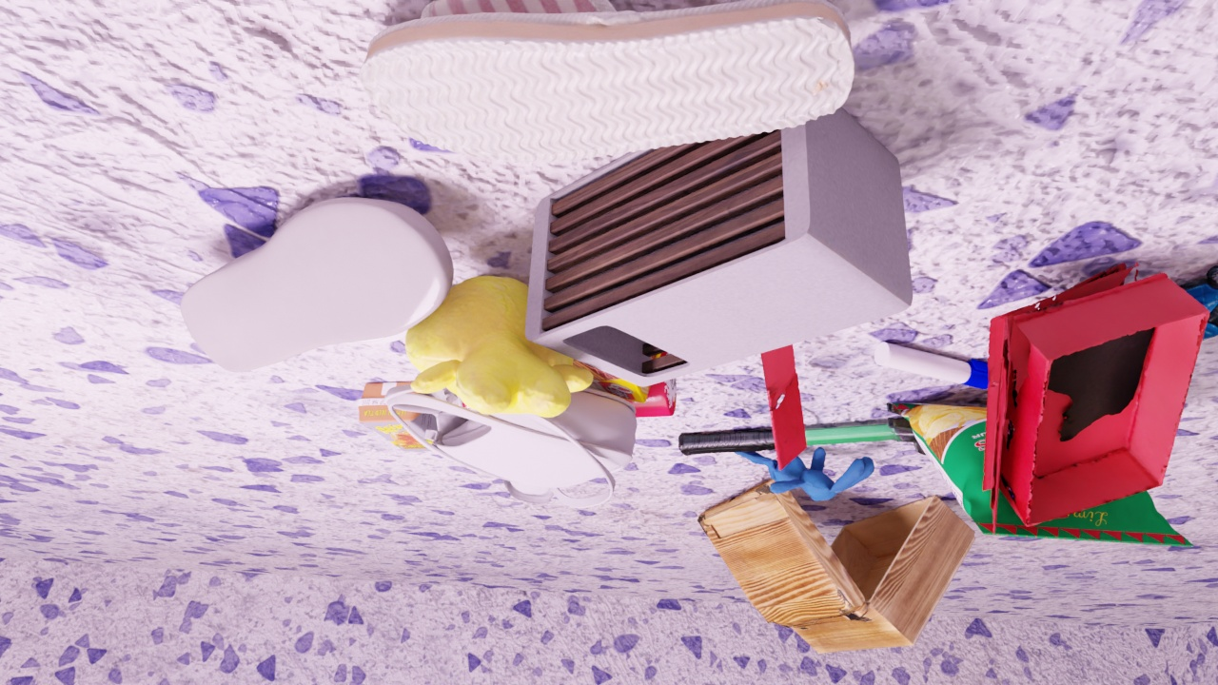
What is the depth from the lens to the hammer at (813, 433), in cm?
109.9
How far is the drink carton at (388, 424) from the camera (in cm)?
106.4
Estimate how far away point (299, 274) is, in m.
0.664
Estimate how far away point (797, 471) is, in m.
1.133
